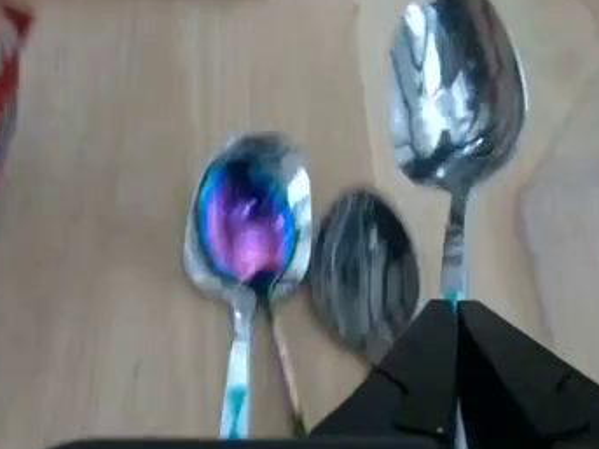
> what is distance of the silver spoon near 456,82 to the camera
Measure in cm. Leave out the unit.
12
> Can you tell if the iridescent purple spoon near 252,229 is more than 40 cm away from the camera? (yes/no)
No.
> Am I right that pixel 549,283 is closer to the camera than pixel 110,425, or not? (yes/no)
No.
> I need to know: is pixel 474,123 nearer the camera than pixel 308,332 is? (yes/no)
Yes.
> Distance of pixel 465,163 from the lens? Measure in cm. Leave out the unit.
12
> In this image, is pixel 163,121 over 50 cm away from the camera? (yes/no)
No.
